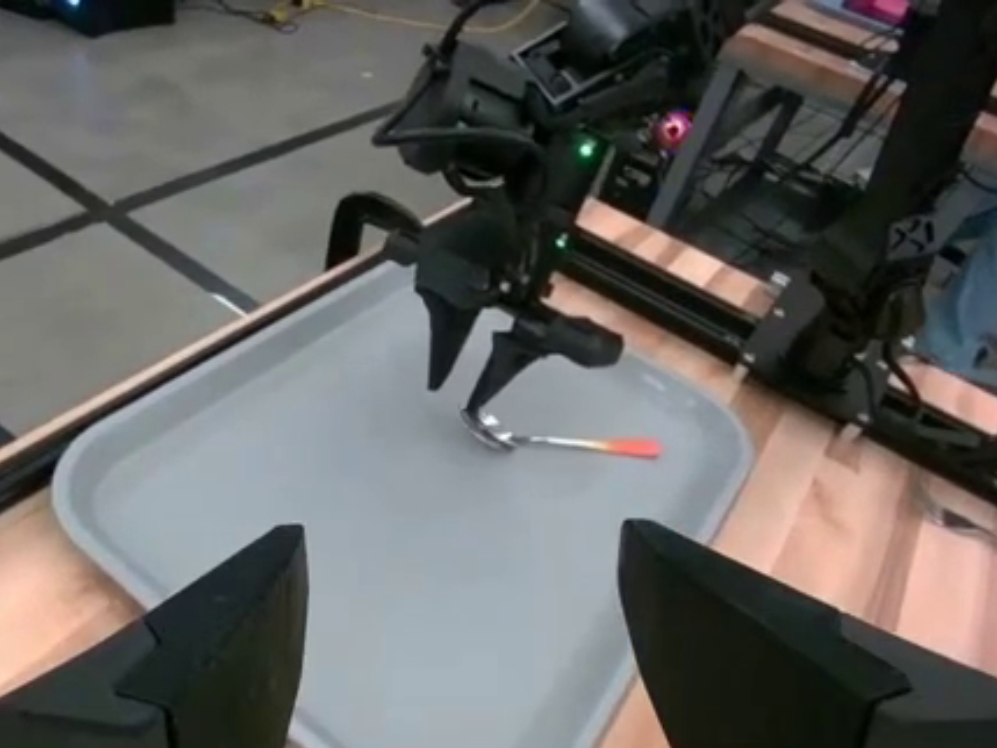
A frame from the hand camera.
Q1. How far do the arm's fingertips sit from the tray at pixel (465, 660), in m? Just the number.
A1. 0.369

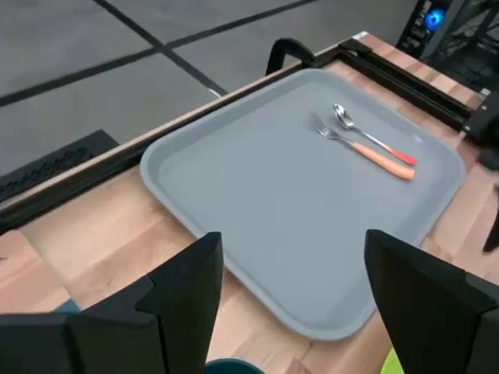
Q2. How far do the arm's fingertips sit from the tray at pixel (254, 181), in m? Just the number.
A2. 0.402

